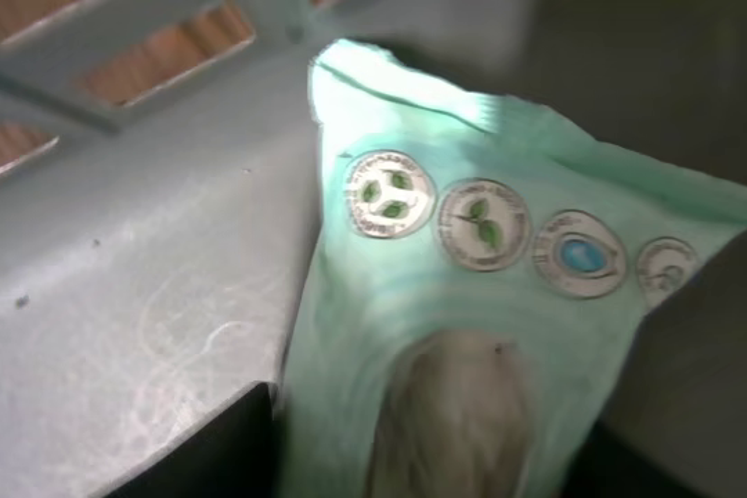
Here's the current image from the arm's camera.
Prompt: In the hand cam, gripper up or down to aim squarely at the pale green soft plastic pouch at 511,230?
Response: Up.

Prompt: Is the pale green soft plastic pouch at 511,230 positioned to the left or right of the gripper in this frame?
Response: Right.

Prompt: How far does the pale green soft plastic pouch at 511,230 lie from the point of view of this shot? Answer in inches.
Response: Approx. 2.9 in.

